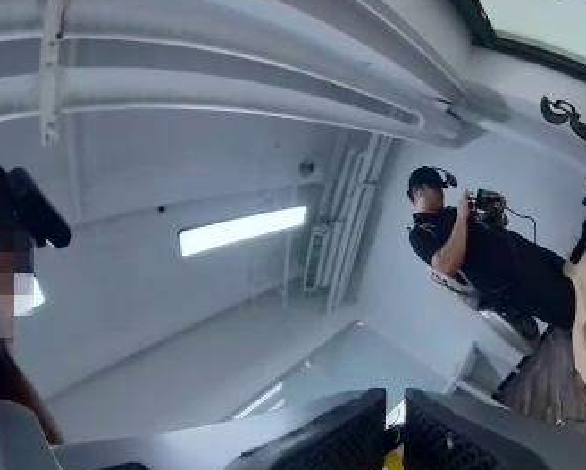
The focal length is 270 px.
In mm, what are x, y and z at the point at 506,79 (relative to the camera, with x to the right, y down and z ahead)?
(1269, -1075, 1264)

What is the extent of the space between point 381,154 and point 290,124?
1.103m

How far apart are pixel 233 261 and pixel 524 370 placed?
373.9 cm

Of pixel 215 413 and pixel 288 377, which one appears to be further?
pixel 288 377

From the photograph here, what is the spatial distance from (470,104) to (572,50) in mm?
1195

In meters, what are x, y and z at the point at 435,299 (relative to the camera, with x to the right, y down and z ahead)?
(1.751, 0.817, 3.016)

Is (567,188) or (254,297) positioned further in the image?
(254,297)

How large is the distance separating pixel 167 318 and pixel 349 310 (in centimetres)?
249.7

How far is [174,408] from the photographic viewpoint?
2.554 m

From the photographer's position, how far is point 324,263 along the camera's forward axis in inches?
146.66

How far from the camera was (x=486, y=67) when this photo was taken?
1348mm

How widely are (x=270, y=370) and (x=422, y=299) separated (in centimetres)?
209.9

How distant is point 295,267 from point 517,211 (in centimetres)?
294.6

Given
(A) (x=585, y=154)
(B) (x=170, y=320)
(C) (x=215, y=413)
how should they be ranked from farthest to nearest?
1. (B) (x=170, y=320)
2. (C) (x=215, y=413)
3. (A) (x=585, y=154)

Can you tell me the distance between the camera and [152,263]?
2600 mm

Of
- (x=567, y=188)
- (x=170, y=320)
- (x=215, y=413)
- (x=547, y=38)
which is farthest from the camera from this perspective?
(x=170, y=320)

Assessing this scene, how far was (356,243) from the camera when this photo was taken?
141.99 inches

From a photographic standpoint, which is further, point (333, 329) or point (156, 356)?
point (333, 329)

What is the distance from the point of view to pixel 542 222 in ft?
6.227

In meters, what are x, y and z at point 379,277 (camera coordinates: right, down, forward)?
(1.191, 0.603, 3.641)

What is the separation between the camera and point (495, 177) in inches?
87.66

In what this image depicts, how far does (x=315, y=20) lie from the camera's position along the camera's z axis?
1032 millimetres

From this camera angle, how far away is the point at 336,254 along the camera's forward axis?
3632mm
